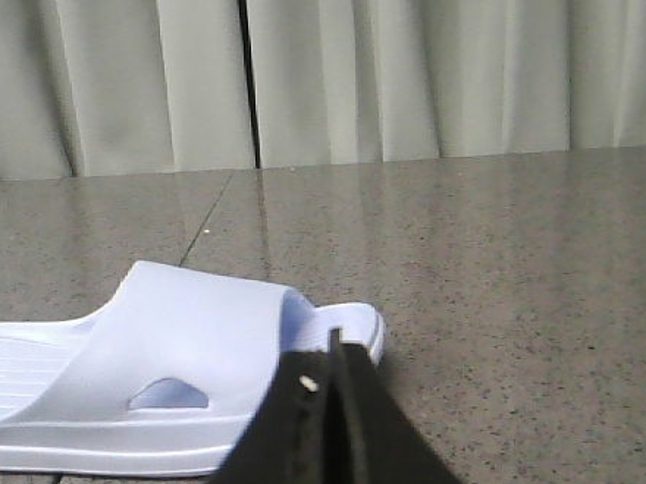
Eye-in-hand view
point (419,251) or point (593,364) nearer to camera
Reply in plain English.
Looking at point (419,251) and point (593,364), the camera sits closer to point (593,364).
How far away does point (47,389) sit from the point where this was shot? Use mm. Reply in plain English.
In camera coordinates, point (47,389) has a depth of 286 mm.
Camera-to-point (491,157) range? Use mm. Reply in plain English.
The range from the camera to point (491,157) is 744 mm.
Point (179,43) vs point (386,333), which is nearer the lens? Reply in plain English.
Between point (179,43) and point (386,333), the one closer to the camera is point (386,333).
